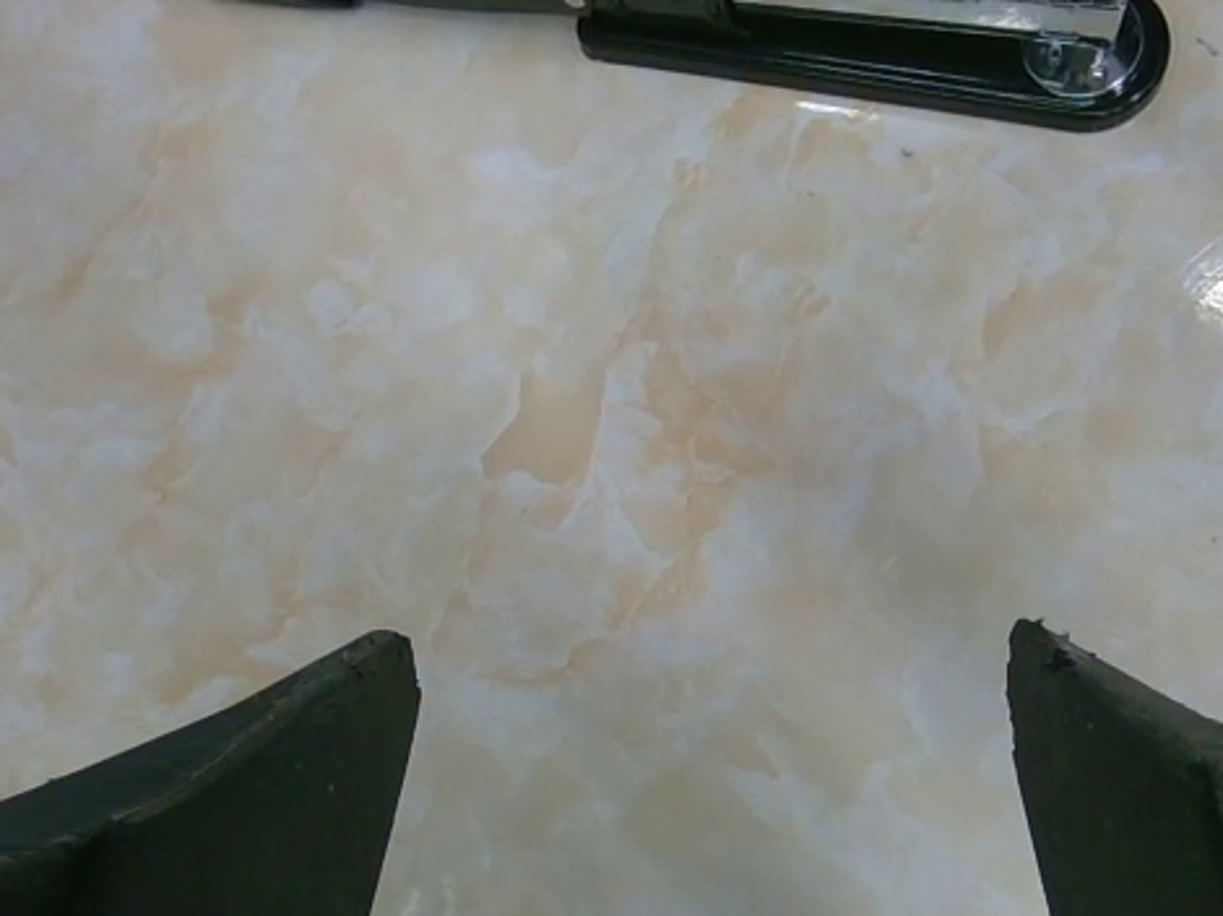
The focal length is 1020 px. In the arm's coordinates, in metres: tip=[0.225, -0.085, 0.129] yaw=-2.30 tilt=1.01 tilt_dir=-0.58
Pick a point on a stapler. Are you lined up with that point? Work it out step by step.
Stapler: at (1005, 29)
Where the gripper would land if lowered vertically: (813, 652)
Error right in the picture ≈ 0.052 m
Error up in the picture ≈ 0.144 m
Picture right, in the arm's axes = (cos(yaw), sin(yaw)) = (cos(-2.30), sin(-2.30)) = (-0.666, -0.746)
Picture up, in the arm's axes = (-sin(yaw), cos(yaw)) = (0.746, -0.666)
Move = error right × picture right + error up × picture up = 0.052 × (-0.666, -0.746) + 0.144 × (0.746, -0.666) = (0.073, -0.135) m
Target = tip + move = (0.225, -0.085) + (0.073, -0.135) = (0.298, -0.220) m
Distance to move = √(0.073² + (-0.135)²) = 0.153 m
Lined up (within 0.02 m)? 0.153 ≥ 0.02, so no
